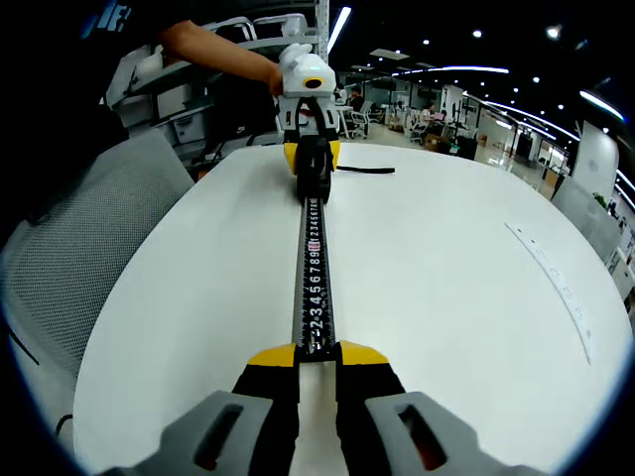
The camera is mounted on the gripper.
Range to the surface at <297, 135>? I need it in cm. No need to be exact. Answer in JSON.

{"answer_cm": 28}

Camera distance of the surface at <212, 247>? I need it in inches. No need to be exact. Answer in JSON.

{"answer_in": 8}

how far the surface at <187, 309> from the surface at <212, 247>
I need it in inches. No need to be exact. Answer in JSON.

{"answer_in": 3}

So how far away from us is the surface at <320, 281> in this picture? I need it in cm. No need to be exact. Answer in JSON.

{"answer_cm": 16}

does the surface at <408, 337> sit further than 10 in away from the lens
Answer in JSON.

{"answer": false}

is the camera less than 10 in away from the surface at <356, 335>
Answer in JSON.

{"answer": true}

